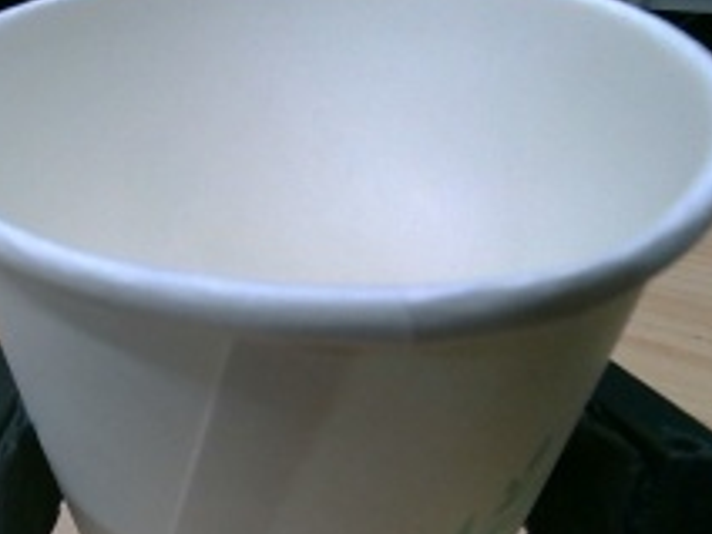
1. Of the two, point column 646, row 68 and point column 673, row 344, which one is farther back?
(A) point column 673, row 344
(B) point column 646, row 68
(A) point column 673, row 344
2. Of the two, point column 549, row 317 and point column 401, row 209, which one is farther back?
(A) point column 549, row 317
(B) point column 401, row 209
(B) point column 401, row 209
3. From where this photo was taken, how far away is point column 639, row 438?
(A) 40.3 centimetres
(B) 23.2 centimetres
(C) 13.3 centimetres
(D) 7.7 centimetres
(D) 7.7 centimetres
4. Distance, point column 495, row 95 to point column 673, row 344?
(A) 55.5 centimetres
(B) 26.2 centimetres
(C) 12.3 centimetres
(D) 117.6 centimetres
(B) 26.2 centimetres
5. What distance is point column 152, row 1 from the camera at?
(A) 12.2 centimetres
(B) 8.5 centimetres
(B) 8.5 centimetres
